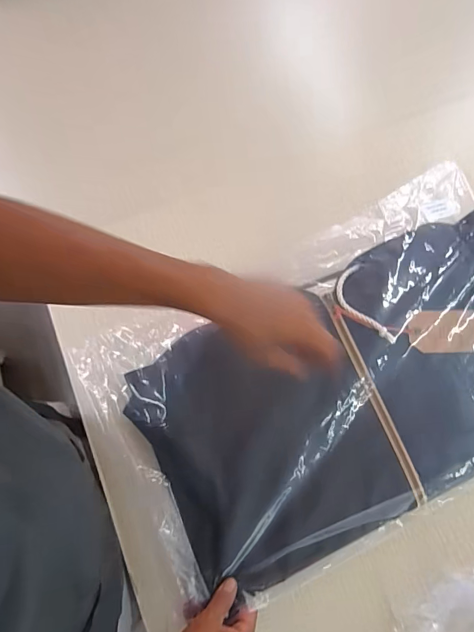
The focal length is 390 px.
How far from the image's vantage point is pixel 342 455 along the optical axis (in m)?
0.447

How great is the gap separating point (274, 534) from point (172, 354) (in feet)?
0.887

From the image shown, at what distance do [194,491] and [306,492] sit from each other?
0.461 feet

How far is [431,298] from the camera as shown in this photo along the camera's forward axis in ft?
1.637

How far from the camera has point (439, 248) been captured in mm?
529

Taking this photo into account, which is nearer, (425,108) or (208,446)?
(208,446)

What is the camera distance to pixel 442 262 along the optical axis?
1.696ft

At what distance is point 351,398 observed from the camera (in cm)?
46.6

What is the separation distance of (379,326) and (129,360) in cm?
34.6

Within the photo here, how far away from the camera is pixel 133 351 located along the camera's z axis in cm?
58.4

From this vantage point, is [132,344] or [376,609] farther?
[132,344]

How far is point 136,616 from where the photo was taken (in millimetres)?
462

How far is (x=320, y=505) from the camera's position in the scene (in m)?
0.431

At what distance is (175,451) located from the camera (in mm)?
489

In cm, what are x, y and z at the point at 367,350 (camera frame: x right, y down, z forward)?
(17.3, 5.0, 49.1)

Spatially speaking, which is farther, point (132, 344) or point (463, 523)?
point (132, 344)

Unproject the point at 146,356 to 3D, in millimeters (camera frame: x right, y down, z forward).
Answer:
(-123, 68, 581)

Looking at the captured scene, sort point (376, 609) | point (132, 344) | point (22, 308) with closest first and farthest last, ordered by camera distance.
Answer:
point (376, 609), point (132, 344), point (22, 308)

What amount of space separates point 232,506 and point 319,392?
0.179 metres

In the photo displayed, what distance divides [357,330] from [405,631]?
382mm

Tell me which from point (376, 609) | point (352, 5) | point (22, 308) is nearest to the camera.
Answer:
point (376, 609)

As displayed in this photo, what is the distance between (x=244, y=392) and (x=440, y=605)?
357mm

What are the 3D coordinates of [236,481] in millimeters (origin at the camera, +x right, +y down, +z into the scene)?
(-1, 208, 451)
